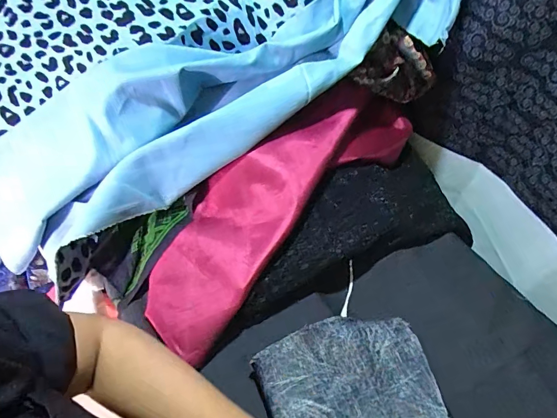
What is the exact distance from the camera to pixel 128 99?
0.470 m

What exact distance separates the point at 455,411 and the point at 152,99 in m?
0.527

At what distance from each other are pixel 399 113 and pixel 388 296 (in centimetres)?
38.0

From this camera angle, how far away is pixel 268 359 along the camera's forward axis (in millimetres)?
421

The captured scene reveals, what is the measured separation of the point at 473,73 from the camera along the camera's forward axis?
2.186 feet

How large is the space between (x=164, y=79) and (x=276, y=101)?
142 millimetres

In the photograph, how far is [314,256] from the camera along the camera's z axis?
1.657 feet

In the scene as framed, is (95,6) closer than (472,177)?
Yes

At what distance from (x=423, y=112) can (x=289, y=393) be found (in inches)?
22.51

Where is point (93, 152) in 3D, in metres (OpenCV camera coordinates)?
(-0.223, -0.068, 0.460)

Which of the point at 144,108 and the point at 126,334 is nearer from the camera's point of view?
the point at 126,334

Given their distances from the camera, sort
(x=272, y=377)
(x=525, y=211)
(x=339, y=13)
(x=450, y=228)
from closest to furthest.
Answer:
1. (x=272, y=377)
2. (x=339, y=13)
3. (x=450, y=228)
4. (x=525, y=211)

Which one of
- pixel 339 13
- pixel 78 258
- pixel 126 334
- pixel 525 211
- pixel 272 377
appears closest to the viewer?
pixel 126 334

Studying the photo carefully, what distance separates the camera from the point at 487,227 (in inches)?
31.70

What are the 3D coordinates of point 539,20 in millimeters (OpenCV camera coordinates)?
(380, -274, 575)

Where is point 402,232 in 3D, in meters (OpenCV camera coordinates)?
(0.177, 0.034, 0.557)

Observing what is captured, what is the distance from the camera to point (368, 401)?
16.50 inches

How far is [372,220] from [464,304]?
158mm

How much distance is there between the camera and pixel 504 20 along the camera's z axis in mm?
598

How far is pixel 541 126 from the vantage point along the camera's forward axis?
0.638 meters

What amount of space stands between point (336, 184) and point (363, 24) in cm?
23.0

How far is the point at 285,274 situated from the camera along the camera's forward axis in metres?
0.485

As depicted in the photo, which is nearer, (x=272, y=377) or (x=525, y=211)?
(x=272, y=377)
